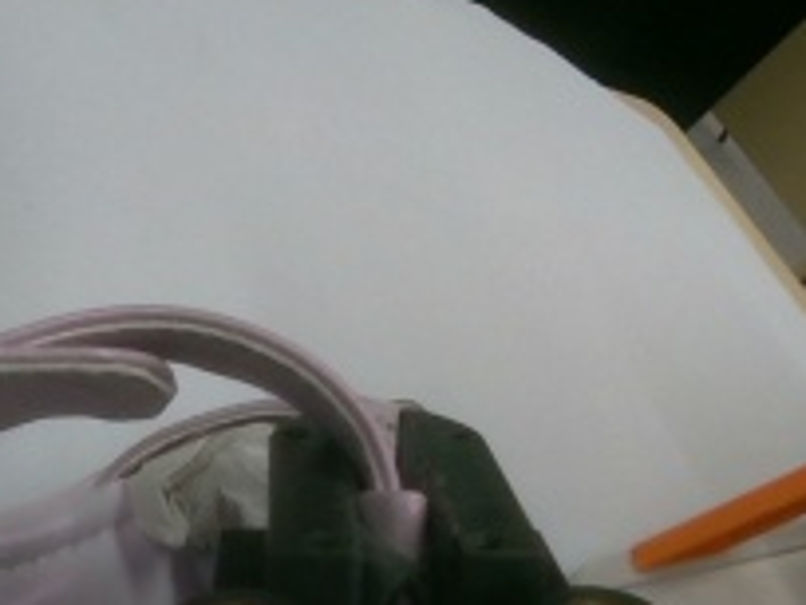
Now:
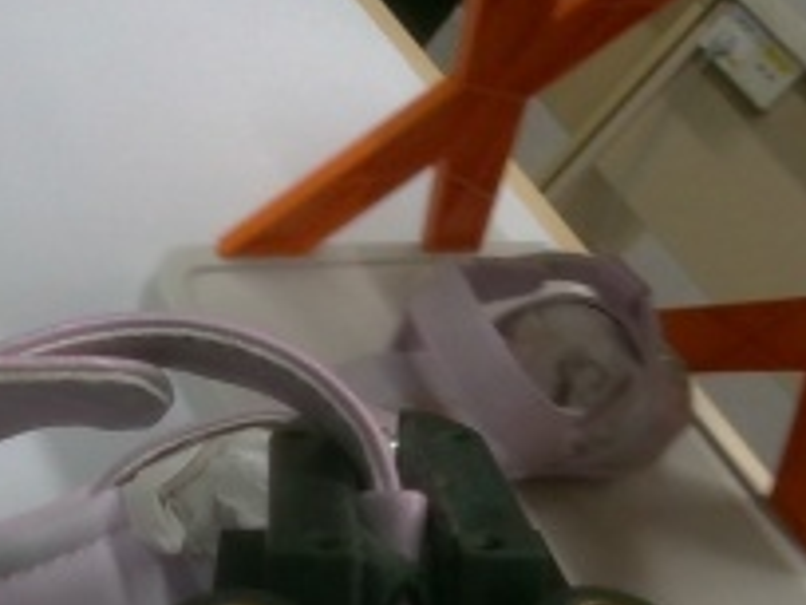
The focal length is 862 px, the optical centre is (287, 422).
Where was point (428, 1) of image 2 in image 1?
[678, 101]
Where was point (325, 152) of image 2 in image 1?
[692, 376]
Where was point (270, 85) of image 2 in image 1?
[626, 288]
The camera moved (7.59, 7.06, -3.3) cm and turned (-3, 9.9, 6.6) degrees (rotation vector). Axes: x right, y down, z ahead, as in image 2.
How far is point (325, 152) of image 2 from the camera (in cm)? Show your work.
Same point in image 1: (692, 376)
Lens distortion: small
Without the rotation = (692, 376) rotated by (3, -9.9, -6.6) degrees = (514, 299)
Disparity in x = 514 - 325 = 189 px
Pixels from centre = 514 - 287 = 227 px
Depth = (focal length * move right - pixels from centre * move ahead) / disparity = (862 * 7.59 - 227 * (-3.3)) / 189 = (6542.58 - (-749.1)) / 189 = 7291.68 / 189 = 38.6 cm
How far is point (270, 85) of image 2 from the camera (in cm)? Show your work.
Same point in image 1: (626, 288)
Lens distortion: small
Without the rotation = (626, 288) rotated by (3, -9.9, -6.6) degrees = (447, 221)
Disparity in x = 447 - 270 = 177 px
Pixels from centre = 447 - 287 = 160 px
Depth = (focal length * move right - pixels from centre * move ahead) / disparity = (862 * 7.59 - 160 * (-3.3)) / 177 = (6542.58 - (-528)) / 177 = 7070.58 / 177 = 39.9 cm
